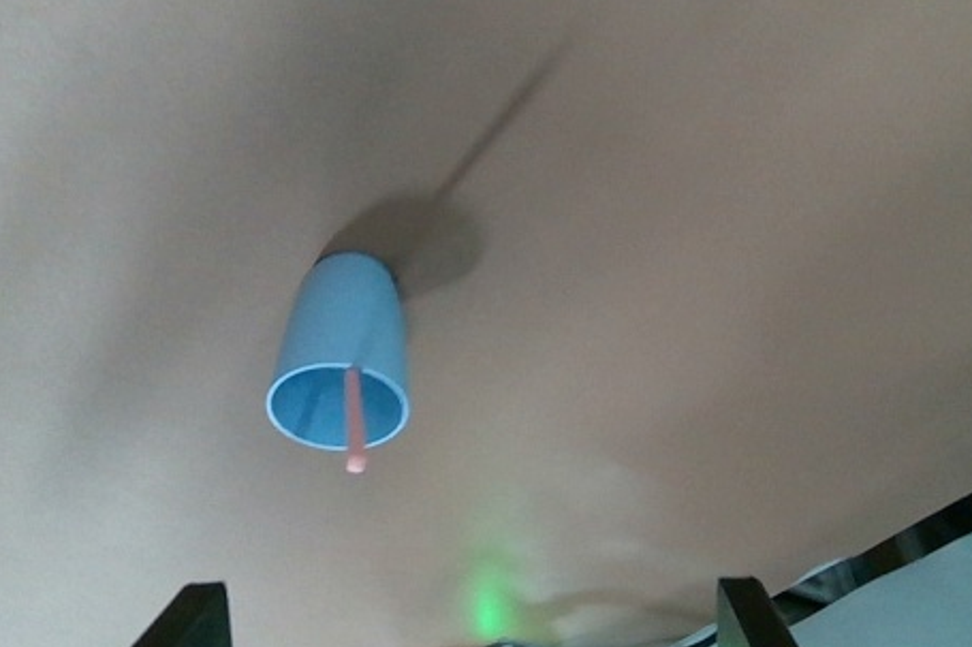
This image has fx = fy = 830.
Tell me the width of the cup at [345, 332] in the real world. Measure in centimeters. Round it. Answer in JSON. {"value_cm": 7}
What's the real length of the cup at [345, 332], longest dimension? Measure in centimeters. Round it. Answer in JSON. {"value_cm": 12}
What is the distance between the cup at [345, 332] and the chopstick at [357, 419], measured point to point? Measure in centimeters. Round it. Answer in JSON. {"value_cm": 5}
